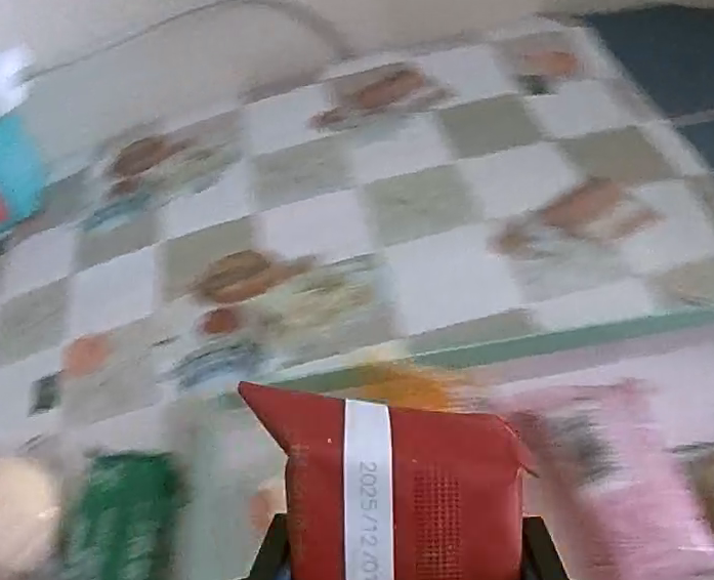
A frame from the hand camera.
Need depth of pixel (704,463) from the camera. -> The camera is 9.2 in from pixel (704,463).
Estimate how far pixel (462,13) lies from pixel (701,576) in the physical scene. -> That's roughly 18.1 in.
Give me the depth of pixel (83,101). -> 18.6 in, roughly.
